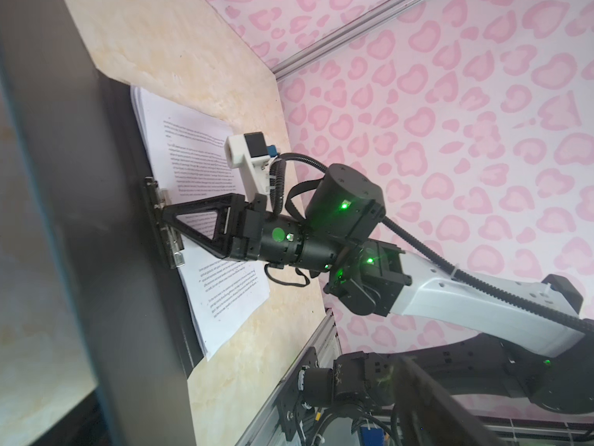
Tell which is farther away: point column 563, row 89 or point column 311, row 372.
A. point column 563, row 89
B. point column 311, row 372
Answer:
A
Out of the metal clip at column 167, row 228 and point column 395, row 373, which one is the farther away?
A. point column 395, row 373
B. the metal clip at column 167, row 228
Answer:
B
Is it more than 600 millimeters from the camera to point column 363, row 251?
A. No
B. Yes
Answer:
A
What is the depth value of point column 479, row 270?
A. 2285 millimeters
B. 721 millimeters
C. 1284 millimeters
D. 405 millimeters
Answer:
B
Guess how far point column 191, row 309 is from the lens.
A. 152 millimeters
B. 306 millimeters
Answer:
B
